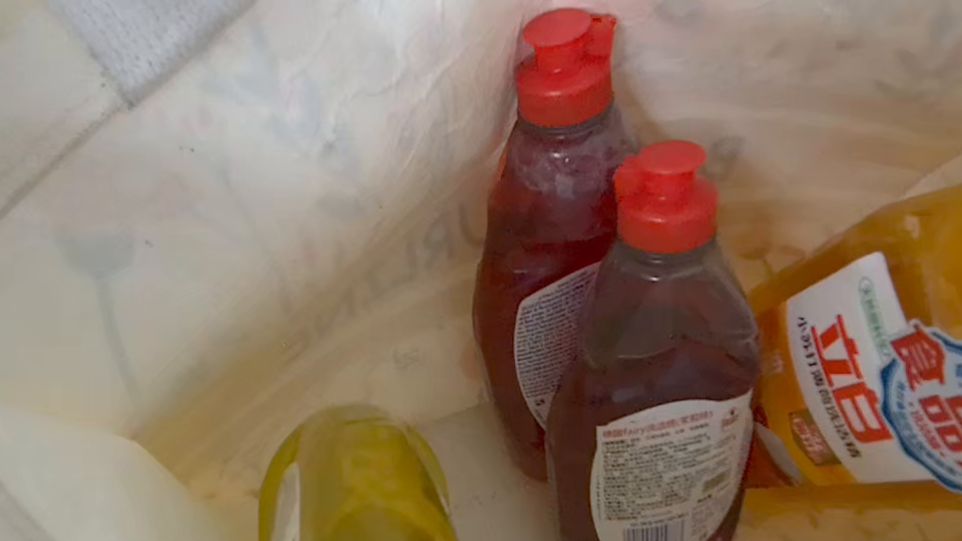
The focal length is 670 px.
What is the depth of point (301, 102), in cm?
16.2
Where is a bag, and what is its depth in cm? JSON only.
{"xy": [109, 226], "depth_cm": 14.9}
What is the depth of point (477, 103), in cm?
20.1
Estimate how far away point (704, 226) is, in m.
0.20
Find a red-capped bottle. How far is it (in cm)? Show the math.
Position in the image: (650, 423)
Edge pixels: (569, 368), (752, 392)
Span in pixels = √((752 − 569)² + (392 − 368)²) = 185 px
Real span ≈ 6.4 cm
Depth = focal length × real span ÷ span in pixels = 670 × 6.4 ÷ 185 = 23.2 cm
